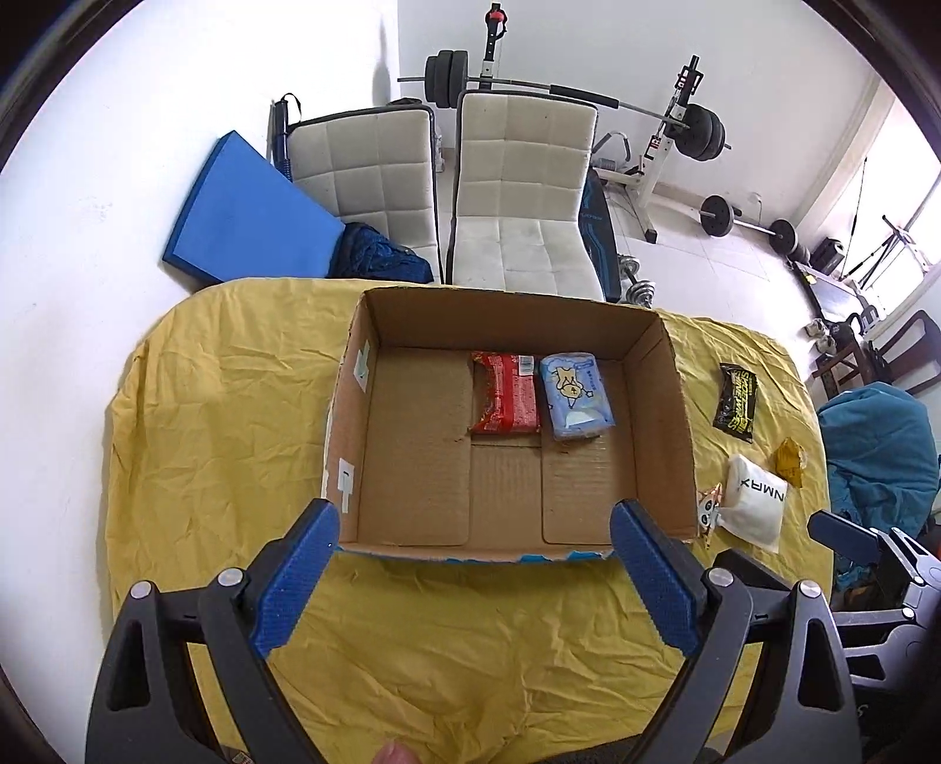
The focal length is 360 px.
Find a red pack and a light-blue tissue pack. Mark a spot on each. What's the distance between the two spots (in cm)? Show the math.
Red pack: at (511, 391), depth ≈ 39.8 cm
Light-blue tissue pack: at (580, 409), depth ≈ 39.0 cm
Difference across the image ≈ 7.9 cm
Depth difference = 39.8 - 39.0 = 0.8 cm
Total distance = √(difference across the image² + depth difference²) = √(7.9² + 0.8²) = 7.9 cm
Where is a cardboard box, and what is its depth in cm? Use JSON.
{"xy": [416, 486], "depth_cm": 37.9}
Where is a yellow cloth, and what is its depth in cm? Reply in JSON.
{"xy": [459, 662], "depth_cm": 30.9}
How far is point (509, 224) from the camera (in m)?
1.02
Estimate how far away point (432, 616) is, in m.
0.33
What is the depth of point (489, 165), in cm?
88.6
